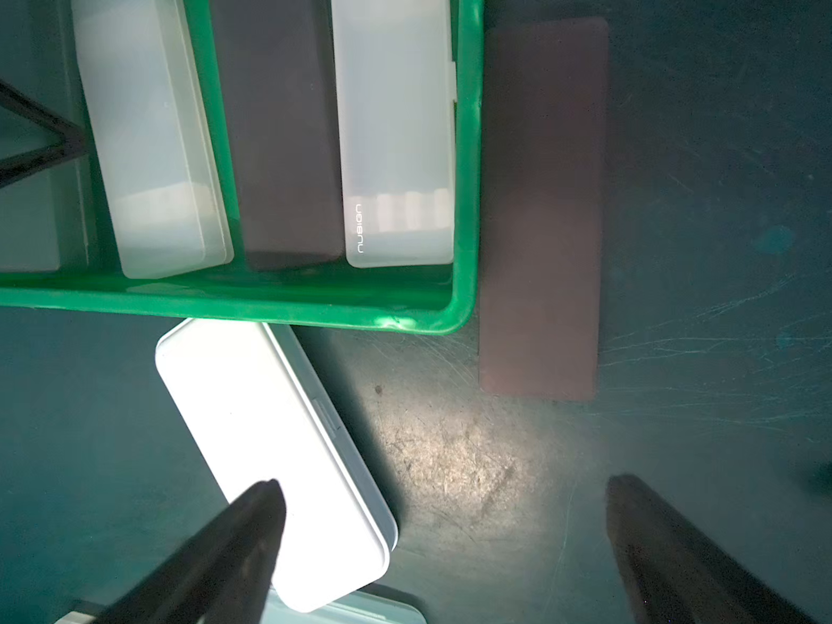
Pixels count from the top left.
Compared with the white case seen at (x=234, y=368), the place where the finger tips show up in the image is lower.
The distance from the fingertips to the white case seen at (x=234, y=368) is 0.20 m.
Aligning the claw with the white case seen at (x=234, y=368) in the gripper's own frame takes 0.14 m to the left and 0.05 m down.
